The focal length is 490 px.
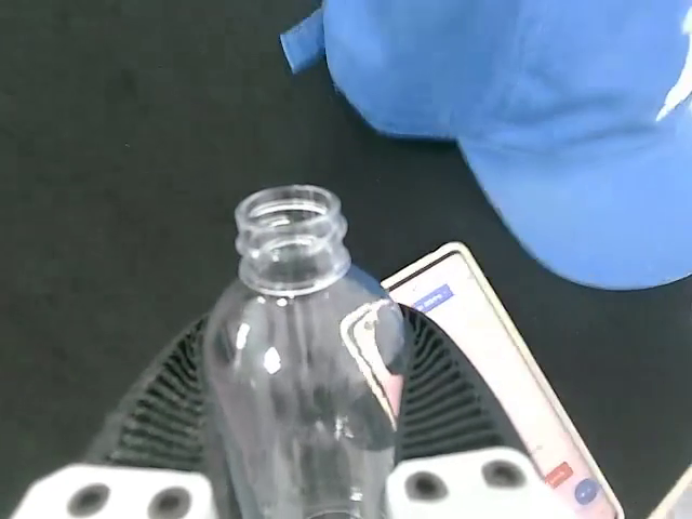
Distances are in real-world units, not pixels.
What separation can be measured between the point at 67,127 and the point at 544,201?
0.245 meters

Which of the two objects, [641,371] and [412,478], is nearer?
[412,478]

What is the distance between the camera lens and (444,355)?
0.110 metres

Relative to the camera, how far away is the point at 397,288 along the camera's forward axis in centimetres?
24.7

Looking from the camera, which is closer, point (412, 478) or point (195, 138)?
point (412, 478)

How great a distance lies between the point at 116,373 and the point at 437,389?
167 mm

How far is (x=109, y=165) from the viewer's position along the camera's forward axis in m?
0.232

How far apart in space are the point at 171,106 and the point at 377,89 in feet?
0.339

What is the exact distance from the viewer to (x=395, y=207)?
0.255 m

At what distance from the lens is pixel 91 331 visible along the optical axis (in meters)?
0.216

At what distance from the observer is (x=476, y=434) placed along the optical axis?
8.9 cm

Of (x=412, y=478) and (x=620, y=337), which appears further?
(x=620, y=337)

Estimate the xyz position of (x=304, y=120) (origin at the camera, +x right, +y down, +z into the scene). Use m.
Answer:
(-0.026, -0.073, 0.255)

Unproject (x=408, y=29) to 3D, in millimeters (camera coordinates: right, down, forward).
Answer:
(24, -103, 219)

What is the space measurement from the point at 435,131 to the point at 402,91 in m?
0.028

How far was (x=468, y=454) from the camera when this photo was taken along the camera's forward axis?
82mm

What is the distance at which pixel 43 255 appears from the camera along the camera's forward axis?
0.219 m

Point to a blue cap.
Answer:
[520,108]
